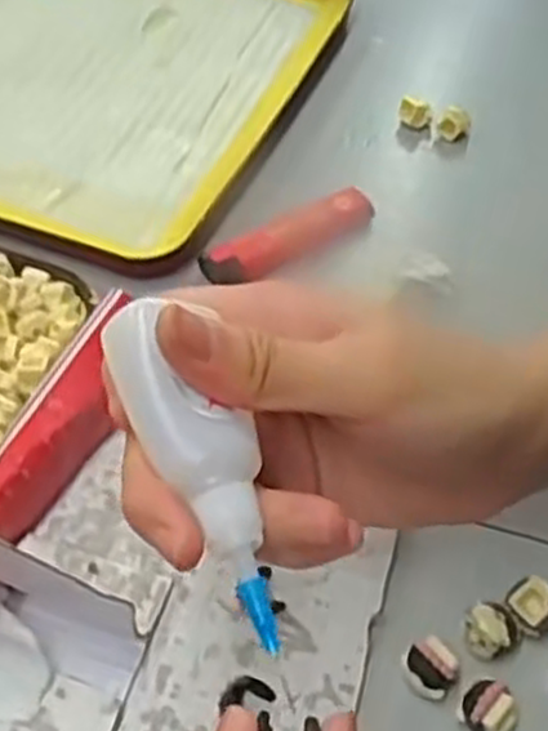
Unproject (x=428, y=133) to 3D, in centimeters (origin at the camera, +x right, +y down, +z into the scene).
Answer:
(7.5, -11.2, 44.9)

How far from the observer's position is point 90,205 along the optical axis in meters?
0.406

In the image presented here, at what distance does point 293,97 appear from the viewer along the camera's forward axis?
17.76 inches

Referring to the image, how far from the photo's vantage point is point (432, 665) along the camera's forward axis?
0.283 meters

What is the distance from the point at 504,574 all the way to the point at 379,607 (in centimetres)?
4.3

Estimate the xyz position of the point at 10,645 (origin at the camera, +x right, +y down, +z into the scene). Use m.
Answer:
(-0.078, 0.083, 0.282)

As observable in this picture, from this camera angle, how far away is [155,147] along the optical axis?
1.432ft

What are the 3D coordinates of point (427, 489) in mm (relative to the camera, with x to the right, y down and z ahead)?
(42, 34, 262)

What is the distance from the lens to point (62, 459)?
312mm

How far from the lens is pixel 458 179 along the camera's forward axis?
449mm

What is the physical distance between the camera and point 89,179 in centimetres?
41.4

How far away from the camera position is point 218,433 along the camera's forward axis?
9.05 inches

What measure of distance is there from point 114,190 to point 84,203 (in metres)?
0.015

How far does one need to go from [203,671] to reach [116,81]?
300mm

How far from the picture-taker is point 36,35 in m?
0.480
